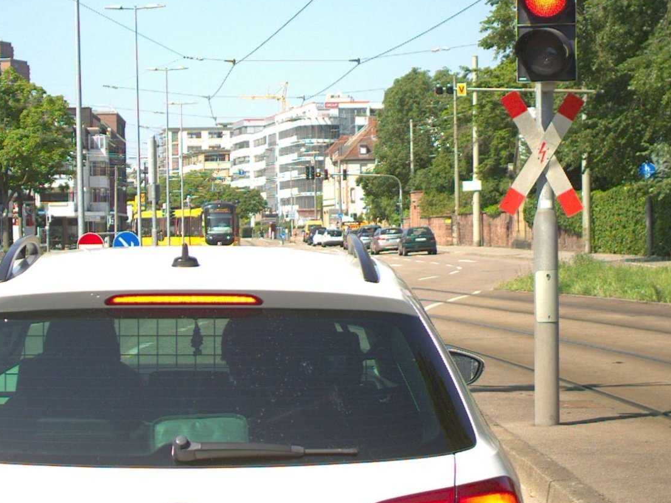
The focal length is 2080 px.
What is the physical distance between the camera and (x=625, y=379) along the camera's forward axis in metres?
18.2

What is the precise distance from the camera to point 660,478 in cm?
1110

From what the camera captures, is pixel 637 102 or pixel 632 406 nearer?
pixel 632 406

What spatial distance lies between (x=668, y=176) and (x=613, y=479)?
58.6 meters

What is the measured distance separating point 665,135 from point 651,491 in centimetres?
5025

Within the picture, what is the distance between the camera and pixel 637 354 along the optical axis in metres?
21.7

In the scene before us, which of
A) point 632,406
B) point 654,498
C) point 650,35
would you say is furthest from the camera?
point 650,35

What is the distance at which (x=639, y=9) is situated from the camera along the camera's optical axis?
58917 mm

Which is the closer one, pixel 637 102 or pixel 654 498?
pixel 654 498

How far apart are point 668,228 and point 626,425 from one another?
5581 cm

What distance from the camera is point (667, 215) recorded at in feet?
228

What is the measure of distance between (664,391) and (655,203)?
181ft

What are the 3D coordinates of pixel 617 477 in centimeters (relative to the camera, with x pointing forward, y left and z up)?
(1119, -150, -120)

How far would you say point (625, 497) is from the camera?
10.3 m

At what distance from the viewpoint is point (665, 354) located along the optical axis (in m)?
21.6

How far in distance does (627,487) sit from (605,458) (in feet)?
4.21

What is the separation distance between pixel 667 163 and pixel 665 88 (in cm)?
1334

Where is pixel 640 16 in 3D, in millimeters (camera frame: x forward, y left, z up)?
(59081, -8582, 6595)

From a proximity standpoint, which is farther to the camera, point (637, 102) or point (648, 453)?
point (637, 102)

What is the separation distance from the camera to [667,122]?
6120 centimetres

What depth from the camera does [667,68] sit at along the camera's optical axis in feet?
188

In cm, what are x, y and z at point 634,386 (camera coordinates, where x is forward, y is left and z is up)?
(1753, -249, -112)

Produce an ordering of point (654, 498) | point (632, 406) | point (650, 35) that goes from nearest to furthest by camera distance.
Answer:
point (654, 498) < point (632, 406) < point (650, 35)
